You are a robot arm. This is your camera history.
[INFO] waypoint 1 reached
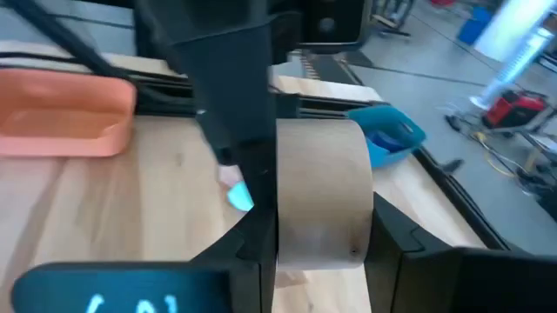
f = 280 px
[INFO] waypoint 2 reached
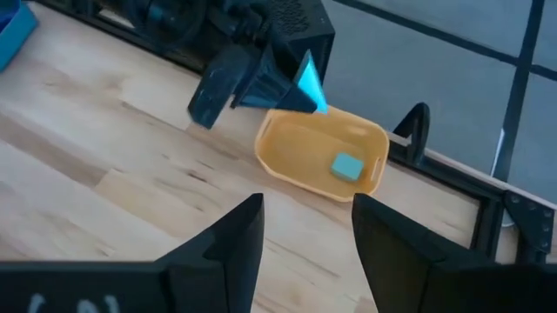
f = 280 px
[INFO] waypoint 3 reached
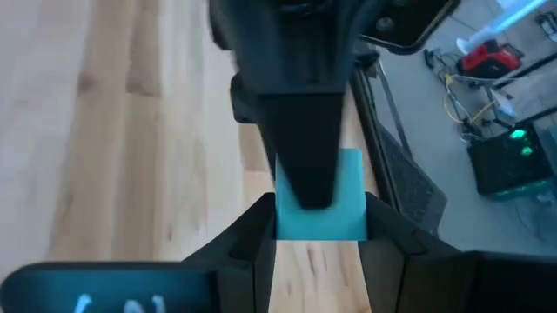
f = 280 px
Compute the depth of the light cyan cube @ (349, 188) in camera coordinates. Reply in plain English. The depth is 0.093 m.
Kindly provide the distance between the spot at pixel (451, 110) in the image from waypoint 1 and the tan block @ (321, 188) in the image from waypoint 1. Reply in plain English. Around 3.441 m.
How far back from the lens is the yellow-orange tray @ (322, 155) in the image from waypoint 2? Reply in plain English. That's 0.399 m.
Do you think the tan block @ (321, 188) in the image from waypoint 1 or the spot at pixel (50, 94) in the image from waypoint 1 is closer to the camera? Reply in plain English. The tan block @ (321, 188) in the image from waypoint 1, I think.
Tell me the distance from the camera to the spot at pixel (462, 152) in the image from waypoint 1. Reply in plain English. Around 2.411 m.
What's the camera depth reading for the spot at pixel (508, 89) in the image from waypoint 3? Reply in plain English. I'd estimate 2.992 m.
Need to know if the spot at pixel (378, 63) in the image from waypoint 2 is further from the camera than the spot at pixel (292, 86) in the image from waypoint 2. Yep
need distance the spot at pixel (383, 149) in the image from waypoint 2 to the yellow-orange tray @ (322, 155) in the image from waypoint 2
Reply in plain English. I'd say 0.084 m.
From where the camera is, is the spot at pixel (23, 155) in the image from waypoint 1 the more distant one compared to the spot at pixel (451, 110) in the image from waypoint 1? Nope
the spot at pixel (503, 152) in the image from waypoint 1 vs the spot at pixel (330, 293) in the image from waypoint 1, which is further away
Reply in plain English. Farther: the spot at pixel (503, 152) in the image from waypoint 1
